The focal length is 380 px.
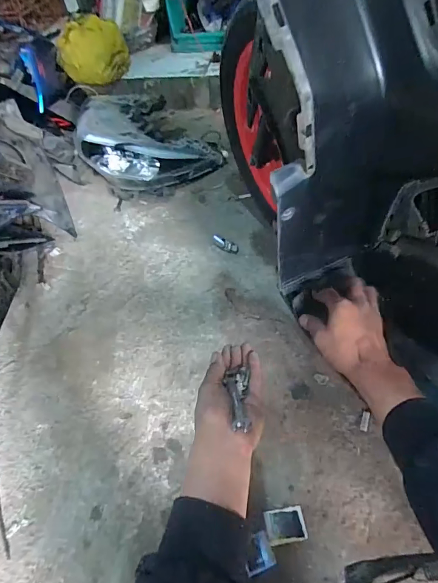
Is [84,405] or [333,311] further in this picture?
[84,405]

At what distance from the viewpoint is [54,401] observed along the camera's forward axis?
74.9cm

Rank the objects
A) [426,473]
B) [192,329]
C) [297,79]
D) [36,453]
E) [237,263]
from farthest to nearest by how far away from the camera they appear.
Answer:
[237,263] → [192,329] → [36,453] → [426,473] → [297,79]

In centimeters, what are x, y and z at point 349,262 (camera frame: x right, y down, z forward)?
(18.8, -4.2, 54.7)

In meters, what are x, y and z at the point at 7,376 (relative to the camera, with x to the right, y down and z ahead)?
(-0.440, 0.176, 0.792)

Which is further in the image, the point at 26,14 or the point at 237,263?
the point at 26,14

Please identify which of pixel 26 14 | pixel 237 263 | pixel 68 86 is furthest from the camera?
pixel 26 14

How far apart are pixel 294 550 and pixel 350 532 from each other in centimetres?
9.1

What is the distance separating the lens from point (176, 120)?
4.612 ft

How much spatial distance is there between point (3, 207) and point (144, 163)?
41.8 cm

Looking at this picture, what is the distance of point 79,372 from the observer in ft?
2.567

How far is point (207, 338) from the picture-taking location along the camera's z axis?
31.36 inches

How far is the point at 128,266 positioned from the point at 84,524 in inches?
21.86

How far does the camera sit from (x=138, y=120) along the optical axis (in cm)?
111.4

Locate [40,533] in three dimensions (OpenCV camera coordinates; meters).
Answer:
(-0.288, 0.390, 0.614)

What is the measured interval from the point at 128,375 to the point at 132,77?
1.156 m

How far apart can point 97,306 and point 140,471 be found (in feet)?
1.247

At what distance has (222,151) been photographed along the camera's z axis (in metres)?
1.148

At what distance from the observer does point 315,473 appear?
0.640 m

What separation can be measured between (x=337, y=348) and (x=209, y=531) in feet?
0.741

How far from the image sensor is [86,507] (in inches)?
24.68

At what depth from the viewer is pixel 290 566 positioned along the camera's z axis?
562mm

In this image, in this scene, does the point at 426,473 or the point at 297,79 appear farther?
the point at 426,473
